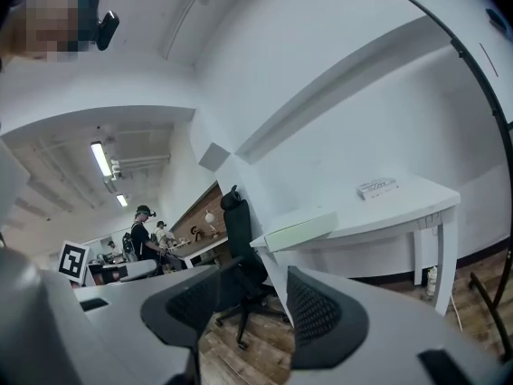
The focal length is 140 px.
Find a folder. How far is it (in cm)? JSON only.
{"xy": [300, 231], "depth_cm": 41.9}
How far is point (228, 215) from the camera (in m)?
1.315
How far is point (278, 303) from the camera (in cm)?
109.3
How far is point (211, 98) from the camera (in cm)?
134.1
